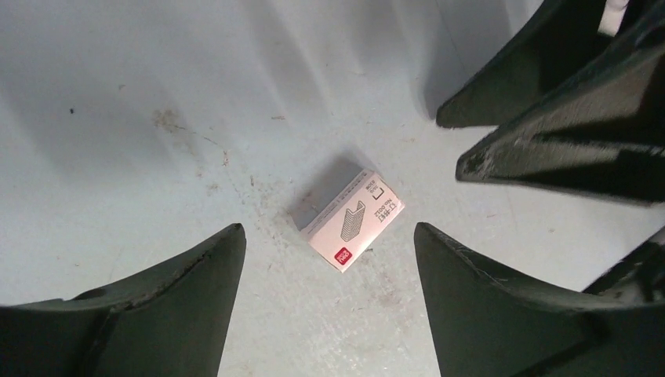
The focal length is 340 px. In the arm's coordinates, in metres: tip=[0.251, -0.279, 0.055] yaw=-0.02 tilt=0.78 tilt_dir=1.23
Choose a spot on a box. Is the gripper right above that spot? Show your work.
Box: pixel (328, 236)
Spot straight below the gripper: (305, 207)
Gap right in the image ~ 0.009 m
Gap up in the image ~ -0.013 m
Image right, in the arm's axes = (cos(yaw), sin(yaw)) = (cos(-0.02), sin(-0.02)) = (1.000, -0.020)
Image up, in the arm's axes = (-sin(yaw), cos(yaw)) = (0.020, 1.000)
Move = gap right * image right + gap up * image up = 0.009 * (1.000, -0.020) + (-0.013) * (0.020, 1.000) = (0.009, -0.013) m
Target = tip + move = (0.251, -0.279) + (0.009, -0.013) = (0.260, -0.292) m
Length of the move = sqrt(0.009**2 + (-0.013)**2) = 0.016 m
Lined up (within 0.02 m)? 0.016 < 0.02, so yes
